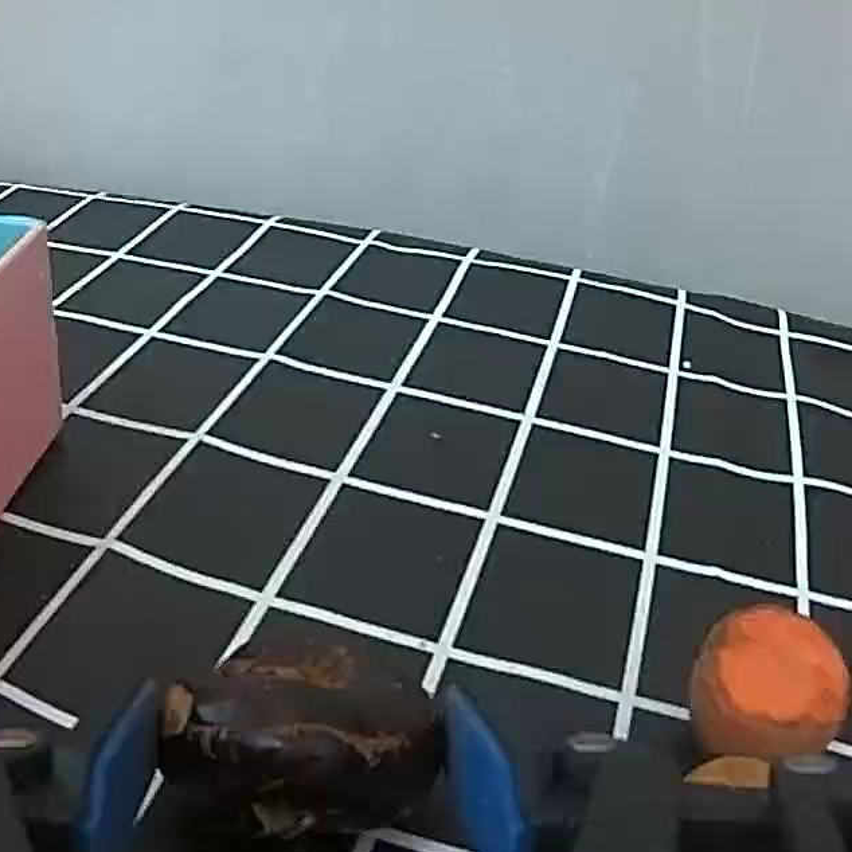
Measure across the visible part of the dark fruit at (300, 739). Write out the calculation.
Actual size ≈ 2.6 cm
Edge pixels: (289, 642), (311, 832)
Size in pixels = √((311 − 289)² + (832 − 642)²) = 191 px
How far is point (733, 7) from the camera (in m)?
0.316
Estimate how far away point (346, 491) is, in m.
0.243
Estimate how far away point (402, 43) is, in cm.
36.8
